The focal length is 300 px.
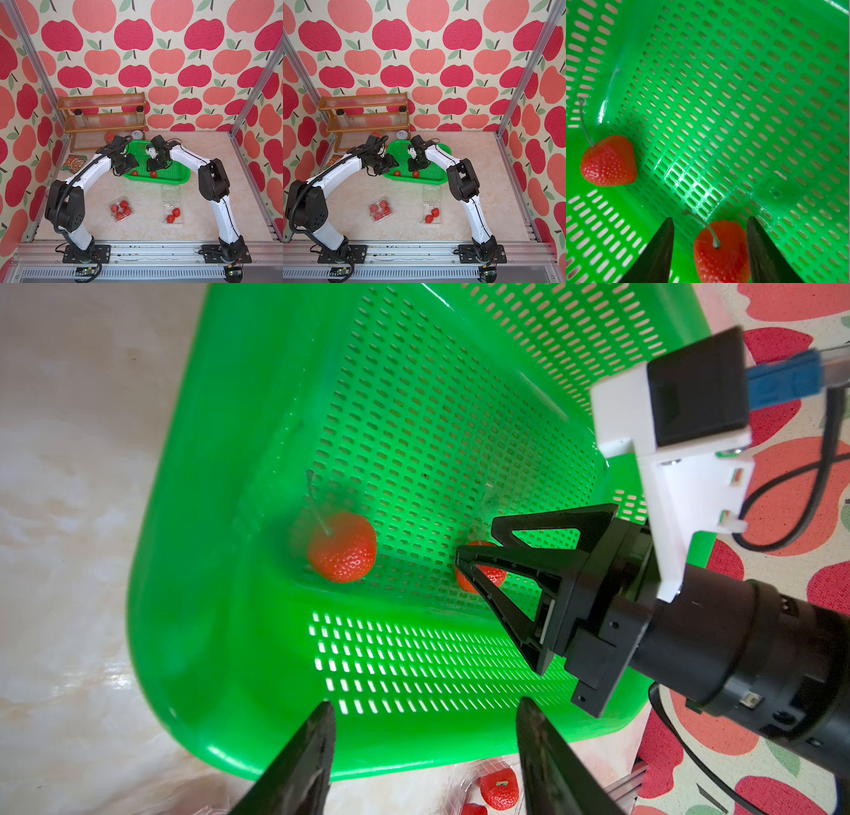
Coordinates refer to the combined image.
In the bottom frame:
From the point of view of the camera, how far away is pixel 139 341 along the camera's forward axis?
0.431 feet

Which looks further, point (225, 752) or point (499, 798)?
point (499, 798)

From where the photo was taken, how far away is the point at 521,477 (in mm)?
262

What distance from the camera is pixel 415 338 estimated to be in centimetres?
18.7

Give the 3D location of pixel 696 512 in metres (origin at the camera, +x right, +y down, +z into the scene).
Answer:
(0.106, -0.013, 0.118)

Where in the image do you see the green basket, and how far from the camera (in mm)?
(206, 559), 87 mm

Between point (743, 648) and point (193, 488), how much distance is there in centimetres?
20.6

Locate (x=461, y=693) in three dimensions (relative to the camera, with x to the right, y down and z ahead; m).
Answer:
(0.021, 0.079, 0.177)

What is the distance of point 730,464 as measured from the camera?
11.2 centimetres

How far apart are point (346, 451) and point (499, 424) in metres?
0.125

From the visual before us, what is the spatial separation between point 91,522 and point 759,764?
86.3cm

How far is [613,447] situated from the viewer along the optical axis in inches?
4.18

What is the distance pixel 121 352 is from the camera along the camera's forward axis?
0.423ft

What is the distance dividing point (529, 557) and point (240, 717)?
0.142m

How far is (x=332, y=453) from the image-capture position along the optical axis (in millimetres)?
179

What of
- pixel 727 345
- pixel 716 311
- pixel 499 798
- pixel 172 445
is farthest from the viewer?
pixel 716 311

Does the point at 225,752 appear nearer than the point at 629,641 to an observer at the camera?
Yes

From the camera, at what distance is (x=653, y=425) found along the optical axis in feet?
0.336
